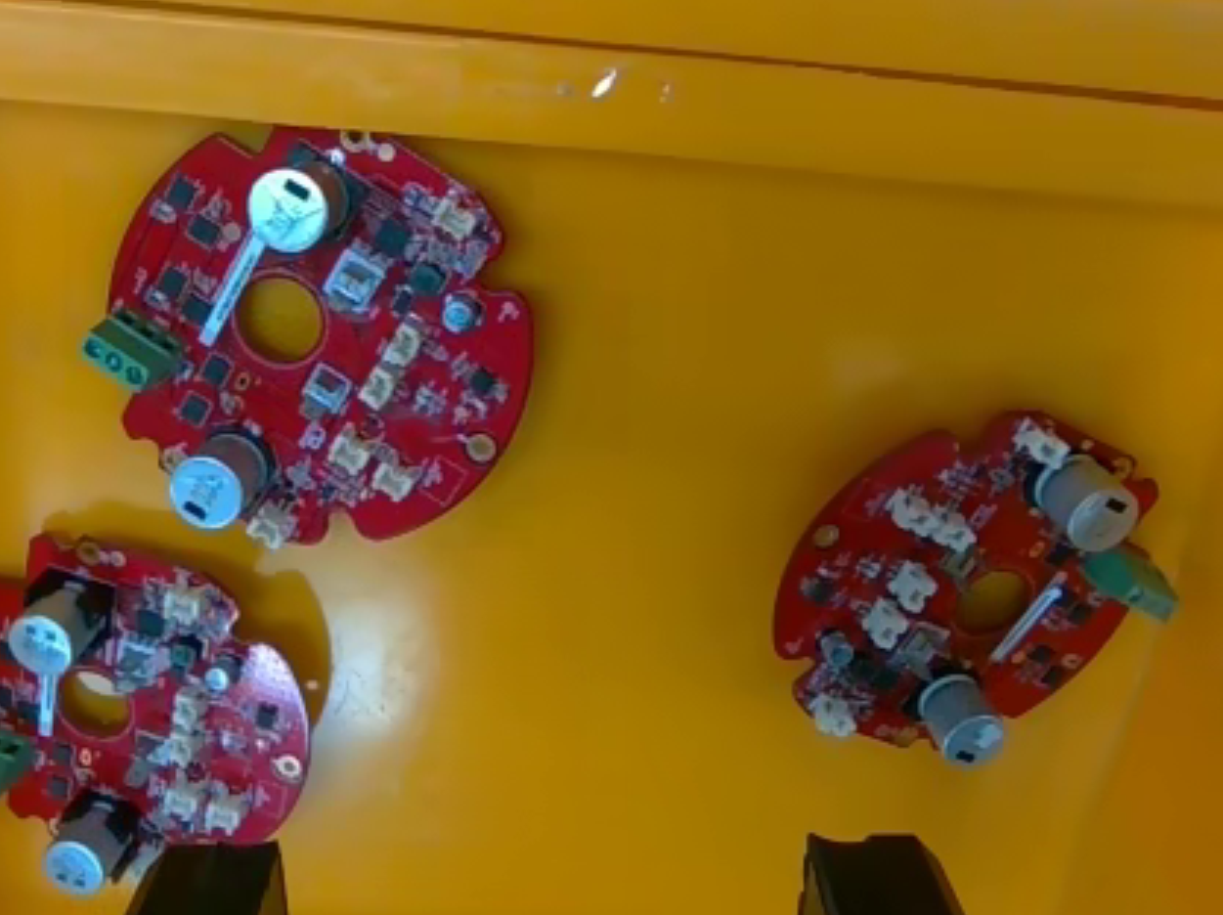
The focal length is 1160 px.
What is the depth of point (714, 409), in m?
0.26
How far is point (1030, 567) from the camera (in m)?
0.27
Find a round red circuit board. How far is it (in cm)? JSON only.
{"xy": [851, 599], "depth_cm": 26.1}
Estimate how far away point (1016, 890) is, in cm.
31.4
